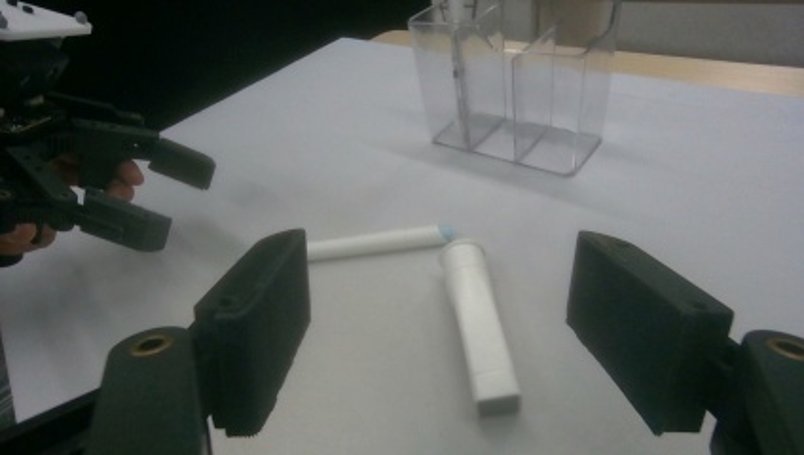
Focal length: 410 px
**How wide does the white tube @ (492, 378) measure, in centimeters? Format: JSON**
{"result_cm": 1.8}

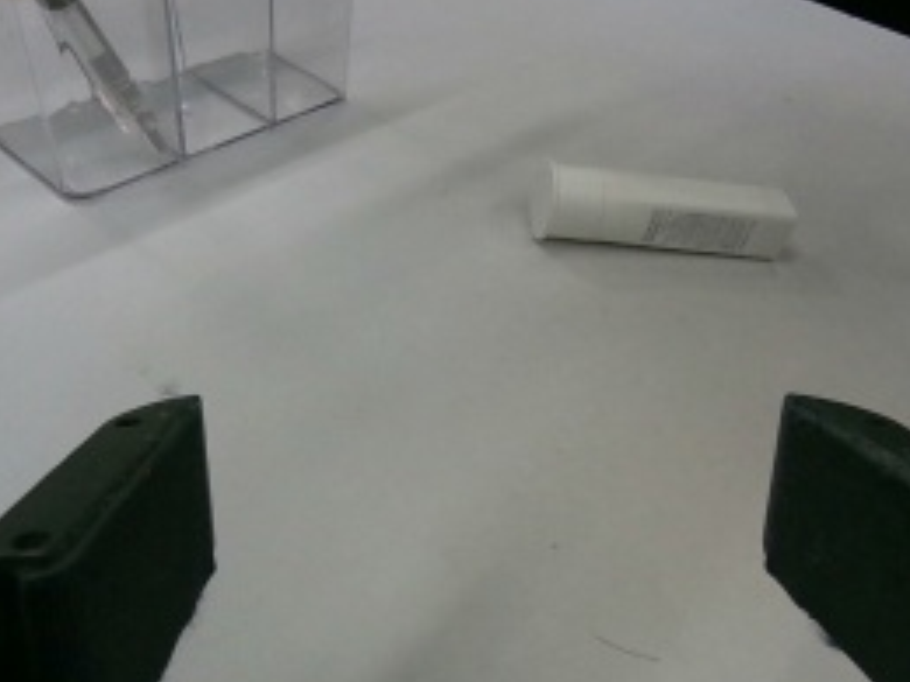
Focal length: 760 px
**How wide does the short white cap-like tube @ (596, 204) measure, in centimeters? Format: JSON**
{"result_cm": 2.2}

